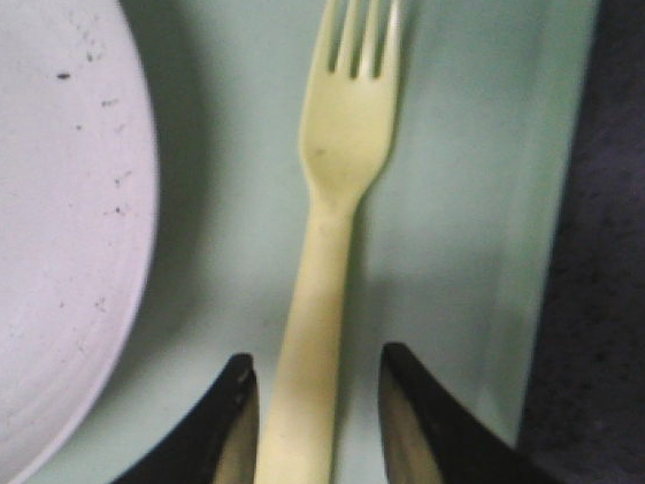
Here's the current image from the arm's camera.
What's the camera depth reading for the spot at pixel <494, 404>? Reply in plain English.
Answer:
I'd say 14.9 cm.
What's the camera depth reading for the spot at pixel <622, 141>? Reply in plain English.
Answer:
I'd say 14.7 cm.
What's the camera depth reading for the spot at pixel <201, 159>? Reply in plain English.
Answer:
I'd say 16.1 cm.
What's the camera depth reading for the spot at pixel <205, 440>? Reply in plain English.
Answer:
I'd say 8.0 cm.
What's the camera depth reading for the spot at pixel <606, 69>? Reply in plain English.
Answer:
I'd say 14.7 cm.
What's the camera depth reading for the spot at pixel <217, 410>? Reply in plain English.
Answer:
I'd say 8.9 cm.
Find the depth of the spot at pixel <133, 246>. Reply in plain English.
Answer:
It's about 14.7 cm away.
